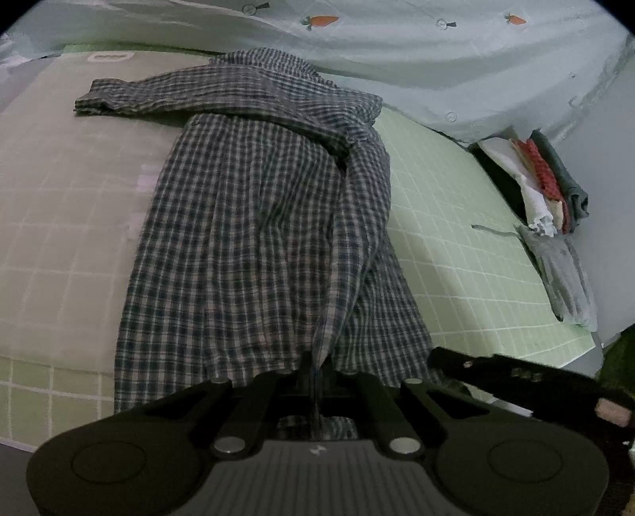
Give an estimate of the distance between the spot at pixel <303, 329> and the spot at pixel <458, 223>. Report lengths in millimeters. 365
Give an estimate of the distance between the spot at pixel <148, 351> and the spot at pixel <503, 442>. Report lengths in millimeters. 188
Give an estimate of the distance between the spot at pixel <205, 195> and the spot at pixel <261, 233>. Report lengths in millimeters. 64
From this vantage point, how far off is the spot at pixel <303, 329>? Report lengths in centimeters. 21.7
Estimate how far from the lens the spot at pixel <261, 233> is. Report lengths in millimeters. 243
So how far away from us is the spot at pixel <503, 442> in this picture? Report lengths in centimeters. 5.5
